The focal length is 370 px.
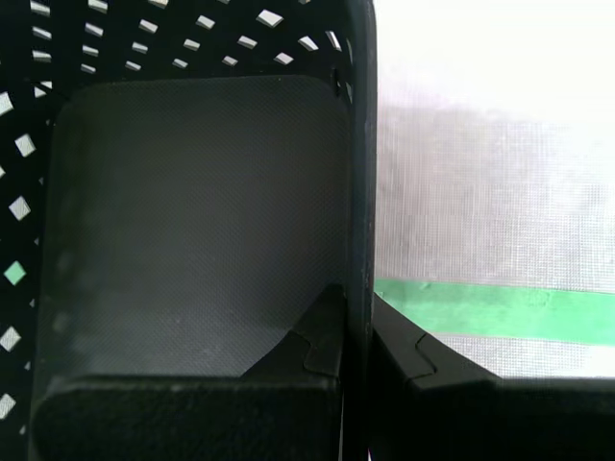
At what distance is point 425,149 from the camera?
0.150m

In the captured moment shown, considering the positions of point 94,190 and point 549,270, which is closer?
point 549,270

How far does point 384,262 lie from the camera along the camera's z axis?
0.147m

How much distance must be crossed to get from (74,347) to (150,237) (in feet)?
0.194

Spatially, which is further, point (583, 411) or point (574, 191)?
point (574, 191)

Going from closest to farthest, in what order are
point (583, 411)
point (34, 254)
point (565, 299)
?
point (583, 411)
point (565, 299)
point (34, 254)

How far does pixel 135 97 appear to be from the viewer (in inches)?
6.28

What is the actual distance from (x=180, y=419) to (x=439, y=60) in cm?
16.2

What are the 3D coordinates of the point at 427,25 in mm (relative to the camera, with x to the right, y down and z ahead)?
(48, -88, 156)

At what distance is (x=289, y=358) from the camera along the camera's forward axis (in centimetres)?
6.3

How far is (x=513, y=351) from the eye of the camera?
139mm

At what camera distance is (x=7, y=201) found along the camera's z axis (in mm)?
148

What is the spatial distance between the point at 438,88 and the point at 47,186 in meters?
0.176

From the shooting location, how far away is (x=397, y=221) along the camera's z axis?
0.148m

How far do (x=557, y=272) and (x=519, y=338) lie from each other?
0.029 m

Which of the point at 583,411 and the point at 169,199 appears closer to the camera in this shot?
the point at 583,411

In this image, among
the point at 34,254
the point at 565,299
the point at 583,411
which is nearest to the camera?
the point at 583,411

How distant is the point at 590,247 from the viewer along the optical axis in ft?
0.459

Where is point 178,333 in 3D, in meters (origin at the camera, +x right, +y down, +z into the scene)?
(-0.056, 0.042, 0.152)

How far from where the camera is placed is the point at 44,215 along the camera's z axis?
6.44 inches

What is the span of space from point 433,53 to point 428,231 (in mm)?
75

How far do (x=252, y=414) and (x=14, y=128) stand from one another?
173 mm

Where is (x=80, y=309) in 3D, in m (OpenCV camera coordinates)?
(-0.102, 0.034, 0.160)
